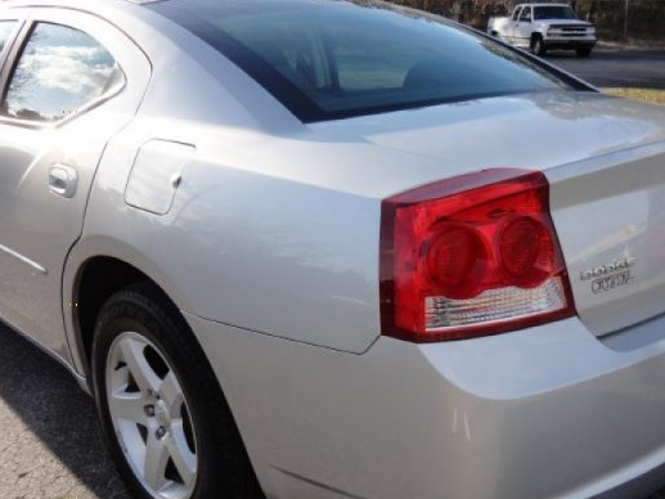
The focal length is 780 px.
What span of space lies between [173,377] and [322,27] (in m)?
1.33

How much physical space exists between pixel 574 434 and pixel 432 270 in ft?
1.46

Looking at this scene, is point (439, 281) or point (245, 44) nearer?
point (439, 281)

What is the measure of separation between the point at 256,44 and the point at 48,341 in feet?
4.35

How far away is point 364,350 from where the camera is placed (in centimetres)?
163

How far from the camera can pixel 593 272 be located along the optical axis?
1717 mm

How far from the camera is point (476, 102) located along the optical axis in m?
2.31

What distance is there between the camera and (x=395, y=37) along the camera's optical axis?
111 inches

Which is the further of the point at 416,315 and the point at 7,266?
the point at 7,266

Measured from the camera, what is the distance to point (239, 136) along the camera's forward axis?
2.02 m

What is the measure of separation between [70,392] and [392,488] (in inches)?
79.2

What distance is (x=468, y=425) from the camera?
1.54 metres

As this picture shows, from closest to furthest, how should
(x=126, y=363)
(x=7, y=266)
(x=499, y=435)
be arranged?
1. (x=499, y=435)
2. (x=126, y=363)
3. (x=7, y=266)

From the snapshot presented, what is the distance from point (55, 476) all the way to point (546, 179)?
6.45 feet

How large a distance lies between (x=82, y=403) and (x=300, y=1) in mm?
1825

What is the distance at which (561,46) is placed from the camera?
27.2m

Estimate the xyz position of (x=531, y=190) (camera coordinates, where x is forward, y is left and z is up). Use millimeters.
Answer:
(1653, -421, 124)

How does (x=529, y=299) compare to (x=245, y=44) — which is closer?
(x=529, y=299)

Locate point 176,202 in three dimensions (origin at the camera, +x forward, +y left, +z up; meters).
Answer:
(2.01, 0.40, 0.12)

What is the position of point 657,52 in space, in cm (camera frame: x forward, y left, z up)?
(3203, -1331, 808)

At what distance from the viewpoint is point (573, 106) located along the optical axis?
2297 millimetres

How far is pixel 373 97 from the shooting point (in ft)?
7.59

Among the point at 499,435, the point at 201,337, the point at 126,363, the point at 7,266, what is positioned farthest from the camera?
the point at 7,266
